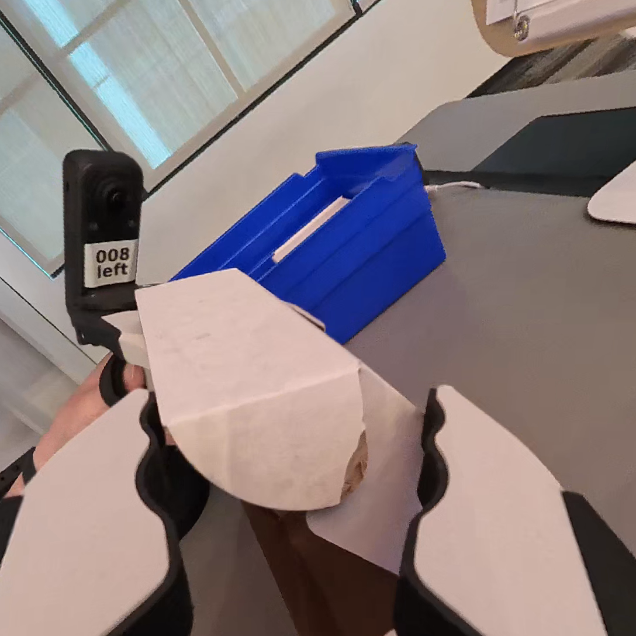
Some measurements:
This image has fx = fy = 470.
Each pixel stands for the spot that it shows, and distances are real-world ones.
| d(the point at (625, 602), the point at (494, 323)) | 298 mm |
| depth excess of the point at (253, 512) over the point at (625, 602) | 249 mm |
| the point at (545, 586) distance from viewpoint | 66 mm |
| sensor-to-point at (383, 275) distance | 432 mm |
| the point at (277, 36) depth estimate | 2930 mm |
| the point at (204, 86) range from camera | 2846 mm |
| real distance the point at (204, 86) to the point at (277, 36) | 479 mm |
